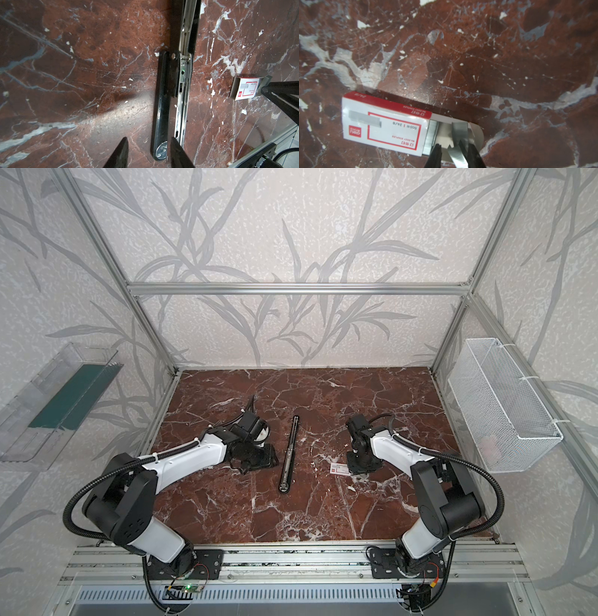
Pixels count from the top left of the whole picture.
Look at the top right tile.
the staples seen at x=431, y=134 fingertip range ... 2 centimeters.
